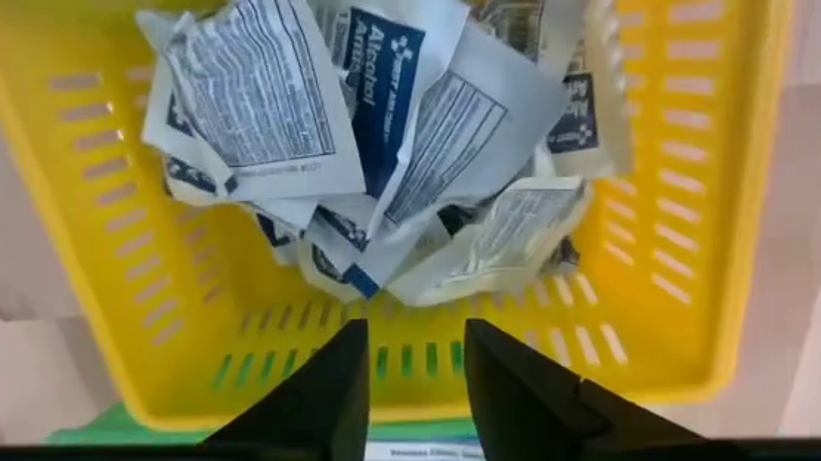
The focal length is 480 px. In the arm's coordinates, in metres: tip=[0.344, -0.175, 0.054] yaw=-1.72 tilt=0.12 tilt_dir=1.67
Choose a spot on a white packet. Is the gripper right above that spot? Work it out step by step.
White packet: at (490, 260)
Going straight down, the gripper lands at: (431, 298)
Error right in the picture ≈ 0.016 m
Error up in the picture ≈ 0.008 m
Picture right, in the arm's axes = (cos(yaw), sin(yaw)) = (cos(-1.72), sin(-1.72)) = (-0.149, -0.989)
Picture up, in the arm's axes = (-sin(yaw), cos(yaw)) = (0.989, -0.149)
Move = error right * picture right + error up * picture up = 0.016 * (-0.149, -0.989) + 0.008 * (0.989, -0.149) = (0.006, -0.017) m
Target = tip + move = (0.344, -0.175) + (0.006, -0.017) = (0.350, -0.192) m
Length of the move = sqrt(0.006^2 + (-0.017)^2) = 0.018 m
Lined up (within 0.02 m)? 0.018 < 0.02, so yes
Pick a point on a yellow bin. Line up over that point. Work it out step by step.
Yellow bin: at (208, 318)
Going straight down, the gripper lands at: (431, 298)
Error right in the picture ≈ -0.072 m
Error up in the picture ≈ -0.018 m
Picture right, in the arm's axes = (cos(yaw), sin(yaw)) = (cos(-1.72), sin(-1.72)) = (-0.149, -0.989)
Picture up, in the arm's axes = (-sin(yaw), cos(yaw)) = (0.989, -0.149)
Move = error right * picture right + error up * picture up = -0.072 * (-0.149, -0.989) + (-0.018) * (0.989, -0.149) = (-0.007, 0.074) m
Target = tip + move = (0.344, -0.175) + (-0.007, 0.074) = (0.337, -0.101) m
Length of the move = sqrt((-0.007)^2 + 0.074^2) = 0.074 m
Lined up before the move (within 0.02 m)? 0.074 >= 0.02, so no
